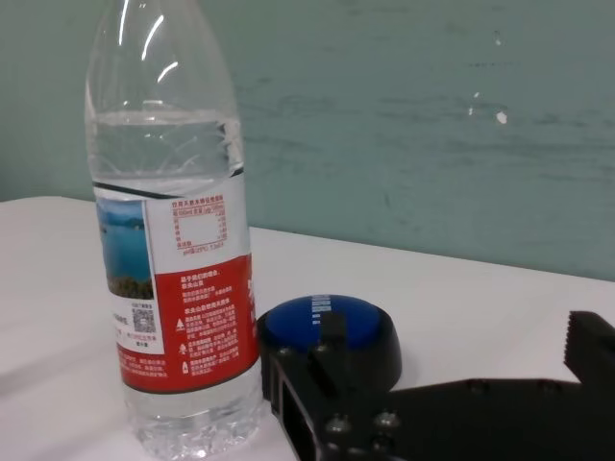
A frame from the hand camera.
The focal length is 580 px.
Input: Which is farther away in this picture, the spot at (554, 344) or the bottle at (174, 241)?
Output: spot at (554, 344)
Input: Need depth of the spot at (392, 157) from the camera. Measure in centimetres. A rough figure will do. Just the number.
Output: 54
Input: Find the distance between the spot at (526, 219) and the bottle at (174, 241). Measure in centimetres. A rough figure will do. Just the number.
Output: 34
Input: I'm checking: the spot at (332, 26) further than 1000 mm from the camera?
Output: No.
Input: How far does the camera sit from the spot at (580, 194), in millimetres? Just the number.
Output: 451
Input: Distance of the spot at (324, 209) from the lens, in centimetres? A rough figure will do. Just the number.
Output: 60
